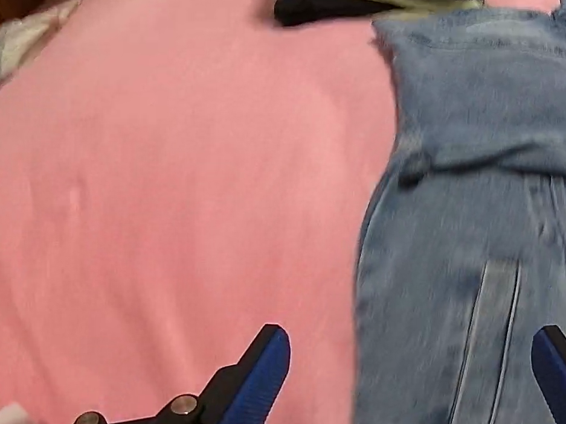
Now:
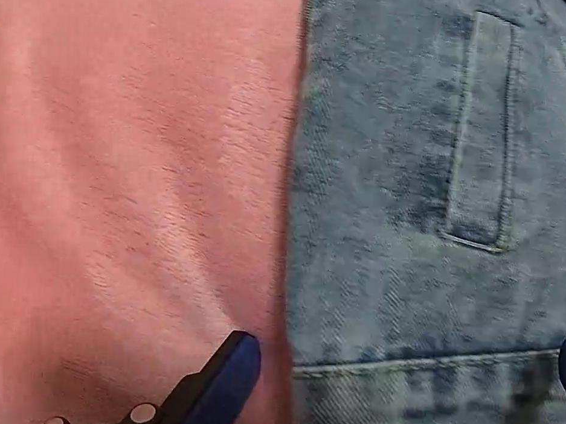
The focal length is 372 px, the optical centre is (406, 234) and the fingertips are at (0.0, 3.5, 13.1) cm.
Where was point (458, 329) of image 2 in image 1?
out of view
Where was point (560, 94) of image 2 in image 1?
[557, 317]
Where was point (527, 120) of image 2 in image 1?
[518, 356]
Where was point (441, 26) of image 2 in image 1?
[454, 293]
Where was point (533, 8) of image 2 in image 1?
[545, 222]
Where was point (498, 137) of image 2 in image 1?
[492, 378]
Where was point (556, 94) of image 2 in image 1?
[553, 318]
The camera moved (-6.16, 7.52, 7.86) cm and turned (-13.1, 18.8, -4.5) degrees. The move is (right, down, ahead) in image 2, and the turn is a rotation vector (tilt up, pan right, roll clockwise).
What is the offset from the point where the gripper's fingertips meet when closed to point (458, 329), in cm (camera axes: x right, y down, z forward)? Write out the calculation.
In image 1: out of view, so can't triangulate
Estimated depth ~ 11.1 cm
Right of the camera = (x - centre x) * depth / focal length = (458 - 406) * 11.1 / 372 = 1.6 cm
Down from the camera = (y - centre y) * depth / focal length = (329 - 234) * 11.1 / 372 = 2.8 cm
From the fingertips = (right, down, depth) - fingertips = (1.6, 2.8, 11.1) - (0.0, 3.5, 13.1) = (1.6, -0.7, -2.0) cm
Would closing now pinch that exact spot? maybe
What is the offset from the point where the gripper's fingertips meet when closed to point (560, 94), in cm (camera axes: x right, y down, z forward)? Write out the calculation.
In image 1: (557, 317)
Lens distortion: too large to triangulate
Estimated depth ~ 16.2 cm
Right of the camera ~ 7.6 cm
Down from the camera ~ -6.9 cm
From the fingertips = (right, down, depth) - fingertips = (7.6, -6.9, 16.2) - (0.0, 3.5, 13.1) = (7.6, -10.4, 3.1) cm
Would closing now pinch that exact spot? no
